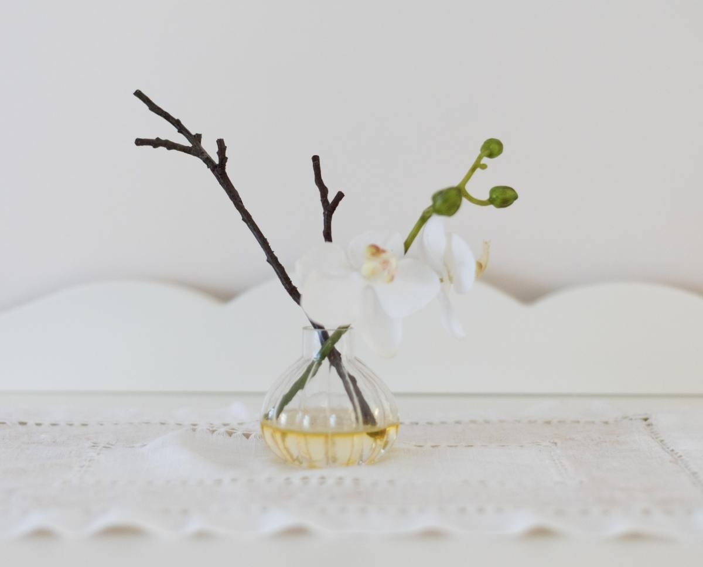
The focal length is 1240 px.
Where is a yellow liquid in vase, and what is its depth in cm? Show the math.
Pixel: (328, 444)
Edge pixels: (266, 444), (391, 444)
Size in pixels = 391 - 266 = 125 px
Actual size ≈ 8.1 cm
Distance from the camera = focal length × actual size / size in pixels = 1240 × 8.1 / 125 = 80.4 cm
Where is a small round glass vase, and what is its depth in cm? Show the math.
Pixel: (330, 407)
Edge pixels: (317, 330), (338, 465)
Size in pixels = √((338 - 317)² + (465 - 330)²) = 137 px
Actual size ≈ 9.0 cm
Distance from the camera = focal length × actual size / size in pixels = 1240 × 9.0 / 137 = 81.5 cm
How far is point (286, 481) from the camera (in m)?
0.77
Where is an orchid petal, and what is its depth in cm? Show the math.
Pixel: (378, 326)
Edge pixels: (363, 290), (392, 355)
Size in pixels = √((392 - 363)² + (355 - 290)²) = 71 px
Actual size ≈ 4.5 cm
Distance from the camera = focal length × actual size / size in pixels = 1240 × 4.5 / 71 = 78.6 cm
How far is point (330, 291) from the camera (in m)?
0.76
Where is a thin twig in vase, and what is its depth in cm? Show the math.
Pixel: (258, 233)
Edge pixels: (137, 90), (373, 424)
Size in pixels = √((373 - 137)² + (424 - 90)²) = 409 px
Actual size ≈ 26.8 cm
Distance from the camera = focal length × actual size / size in pixels = 1240 × 26.8 / 409 = 81.3 cm
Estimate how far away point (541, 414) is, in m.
0.97
